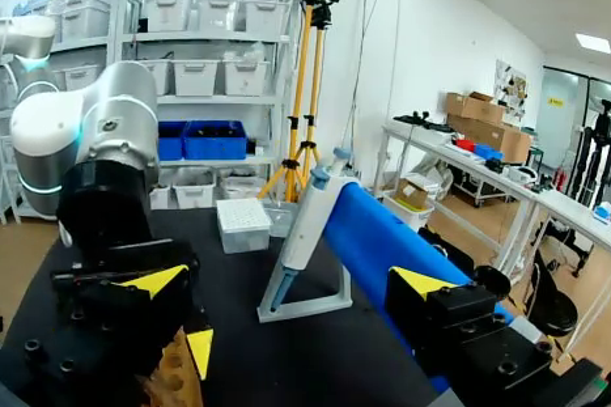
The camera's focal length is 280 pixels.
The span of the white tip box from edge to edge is 0.111 m.
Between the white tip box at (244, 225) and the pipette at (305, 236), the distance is 0.295 m.
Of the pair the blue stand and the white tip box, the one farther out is the white tip box.
